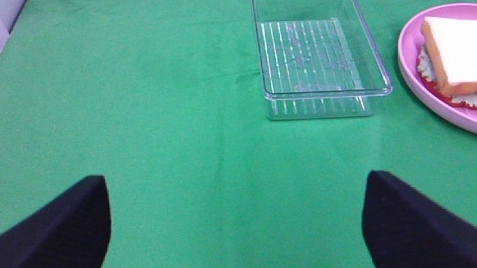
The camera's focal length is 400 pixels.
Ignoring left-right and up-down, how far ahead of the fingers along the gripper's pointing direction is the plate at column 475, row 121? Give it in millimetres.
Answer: Looks like 267mm.
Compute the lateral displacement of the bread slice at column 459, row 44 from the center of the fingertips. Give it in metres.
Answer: Something like 0.256m right.
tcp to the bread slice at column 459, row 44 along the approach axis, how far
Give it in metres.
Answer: Close to 0.335m.
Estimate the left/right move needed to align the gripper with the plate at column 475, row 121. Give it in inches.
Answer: Close to 9.8in right.
